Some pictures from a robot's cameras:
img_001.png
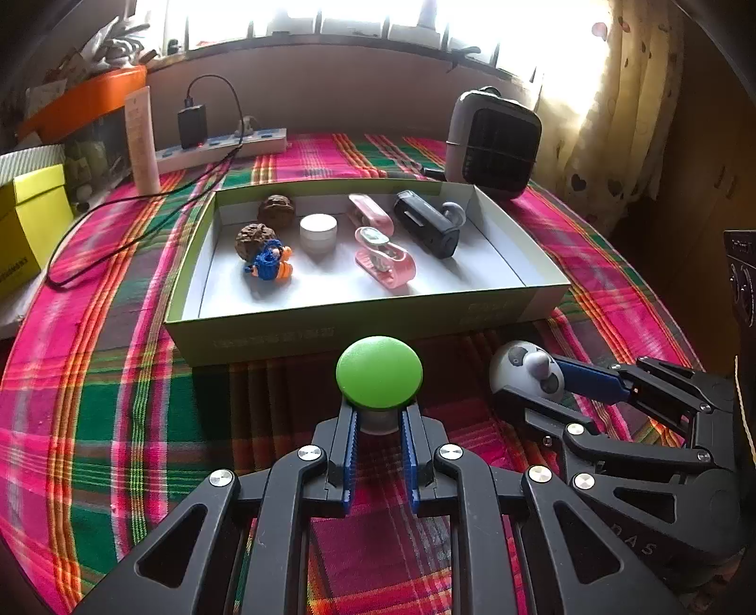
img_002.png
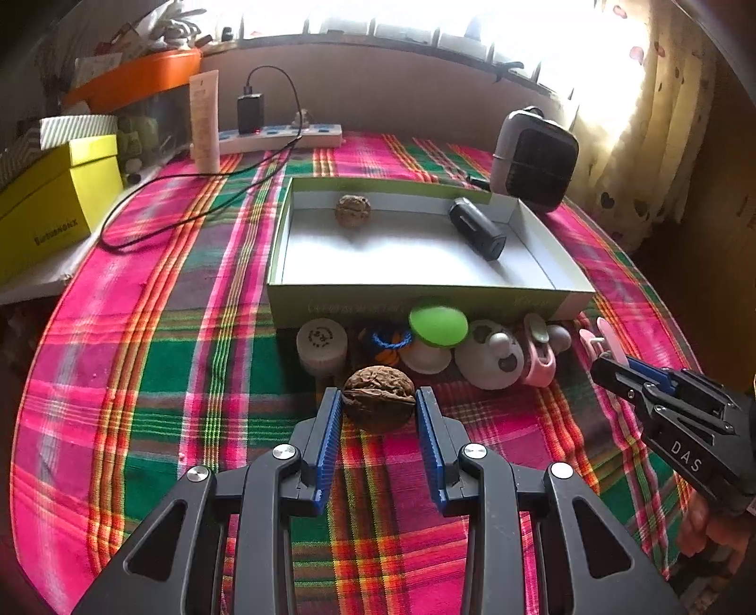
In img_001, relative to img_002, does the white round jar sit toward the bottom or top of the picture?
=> top
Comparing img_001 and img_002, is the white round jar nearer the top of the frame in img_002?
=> no
